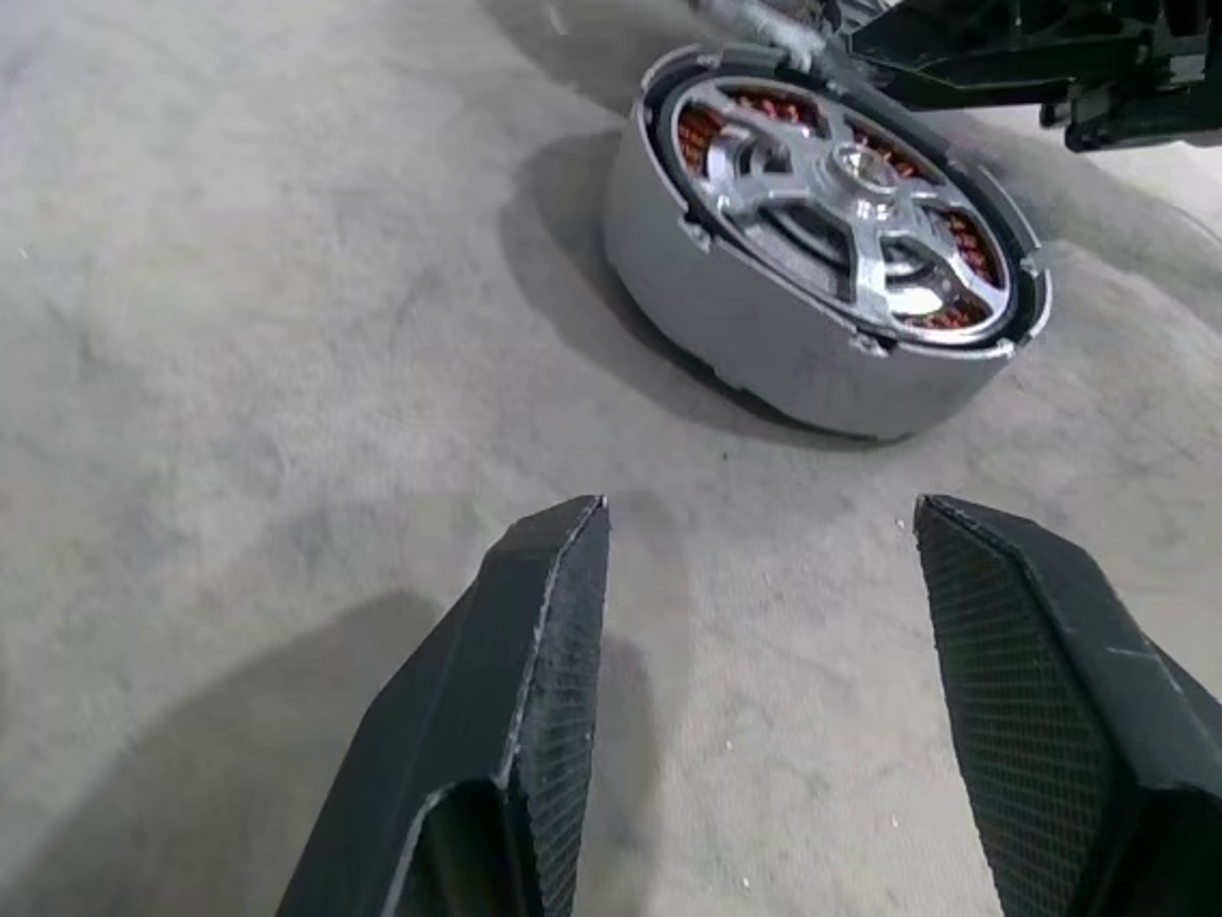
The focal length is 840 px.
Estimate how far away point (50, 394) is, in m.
0.111
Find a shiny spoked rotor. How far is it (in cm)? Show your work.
Position in the image: (833, 201)
Edge pixels: (677, 95), (1011, 315)
Apparent size = √((1011 − 677)² + (315 − 95)²) = 400 px
True size ≈ 8.4 cm
Depth = focal length × true size ÷ apparent size = 840 × 8.4 ÷ 400 = 17.6 cm
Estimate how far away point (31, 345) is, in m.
0.114
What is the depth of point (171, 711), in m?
0.095
